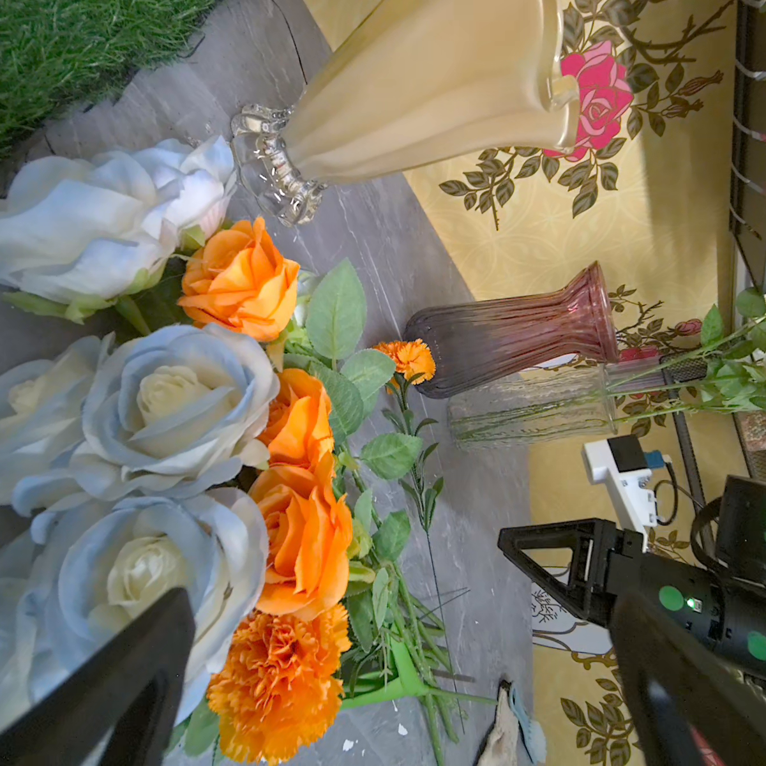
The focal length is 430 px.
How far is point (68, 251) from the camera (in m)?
0.16
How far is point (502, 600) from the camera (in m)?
0.62
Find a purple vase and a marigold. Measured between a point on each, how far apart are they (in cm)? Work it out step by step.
Purple vase: at (488, 339), depth ≈ 45.8 cm
Marigold: at (407, 352), depth ≈ 42.2 cm
Difference across the image ≈ 8.9 cm
Depth difference = 45.8 − 42.2 = 3.6 cm
Total distance = √(difference across the image² + depth difference²) = √(8.9² + 3.6²) = 9.6 cm
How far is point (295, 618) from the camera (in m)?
0.21
